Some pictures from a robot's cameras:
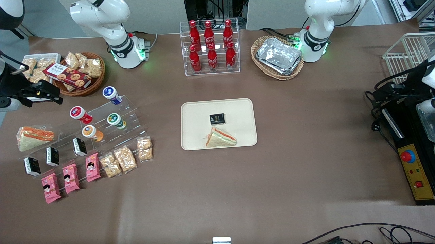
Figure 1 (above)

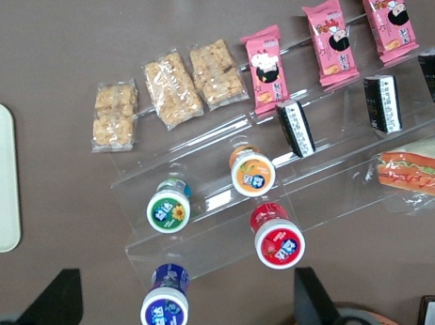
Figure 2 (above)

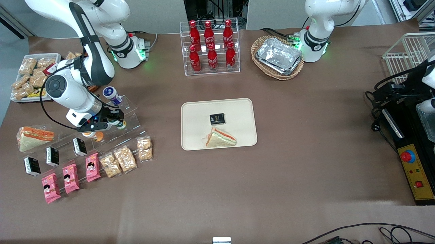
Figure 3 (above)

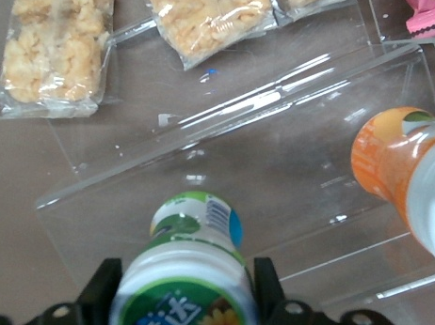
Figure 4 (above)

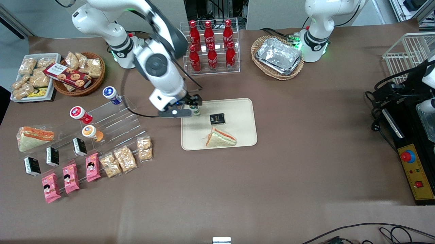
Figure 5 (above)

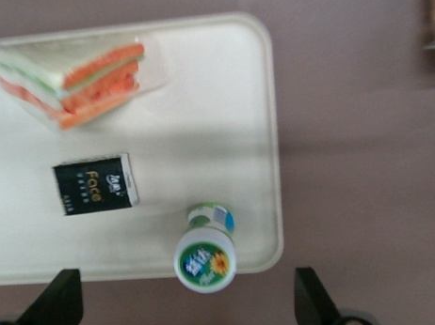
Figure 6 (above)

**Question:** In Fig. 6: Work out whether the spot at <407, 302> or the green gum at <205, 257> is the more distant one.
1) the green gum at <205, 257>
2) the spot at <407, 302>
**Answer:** 2

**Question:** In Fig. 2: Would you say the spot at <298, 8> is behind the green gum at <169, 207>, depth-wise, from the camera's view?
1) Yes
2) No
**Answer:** 1

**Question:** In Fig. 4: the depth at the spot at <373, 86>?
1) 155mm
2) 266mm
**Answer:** 2

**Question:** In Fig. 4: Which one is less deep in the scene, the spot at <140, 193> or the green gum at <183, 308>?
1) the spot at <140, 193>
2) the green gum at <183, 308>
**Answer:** 2

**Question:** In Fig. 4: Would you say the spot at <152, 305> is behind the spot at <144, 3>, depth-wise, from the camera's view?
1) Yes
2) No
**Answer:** 2

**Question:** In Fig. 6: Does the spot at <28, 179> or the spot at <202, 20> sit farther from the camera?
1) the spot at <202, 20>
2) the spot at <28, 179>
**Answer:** 2

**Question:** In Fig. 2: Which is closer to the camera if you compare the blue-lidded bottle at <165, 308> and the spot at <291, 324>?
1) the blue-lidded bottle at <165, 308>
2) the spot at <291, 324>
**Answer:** 1

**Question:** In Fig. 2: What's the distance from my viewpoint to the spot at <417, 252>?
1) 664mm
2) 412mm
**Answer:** 1

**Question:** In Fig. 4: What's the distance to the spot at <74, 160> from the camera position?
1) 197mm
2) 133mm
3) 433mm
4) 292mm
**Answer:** 4

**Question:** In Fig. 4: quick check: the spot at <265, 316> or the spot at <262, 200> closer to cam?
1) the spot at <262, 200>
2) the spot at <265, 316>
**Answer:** 2

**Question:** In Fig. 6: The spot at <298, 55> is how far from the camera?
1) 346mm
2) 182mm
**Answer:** 1

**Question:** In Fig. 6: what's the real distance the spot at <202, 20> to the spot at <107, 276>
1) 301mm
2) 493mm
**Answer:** 1

